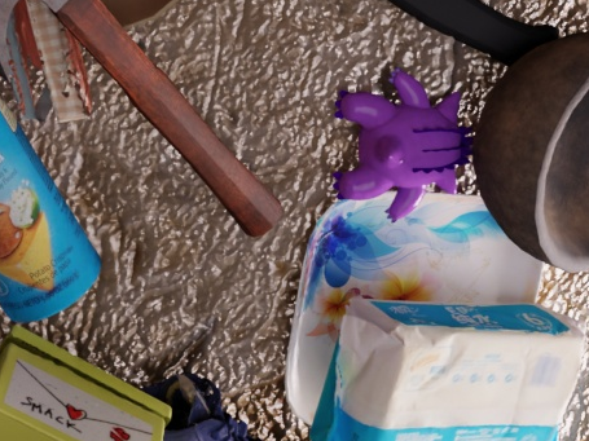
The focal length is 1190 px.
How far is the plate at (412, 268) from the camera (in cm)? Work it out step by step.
Edge pixels: (286, 397), (540, 261)
True size ≈ 20.8 cm
Apparent size = √((540 - 286)² + (397 - 261)²) = 288 px
Depth = focal length · true size / apparent size = 1190 · 20.8 / 288 = 85.9 cm
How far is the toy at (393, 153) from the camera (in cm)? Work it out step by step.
Edge pixels: (397, 68), (397, 220)
True size ≈ 10.3 cm
Apparent size = 220 - 68 = 152 px
Depth = focal length · true size / apparent size = 1190 · 10.3 / 152 = 80.6 cm
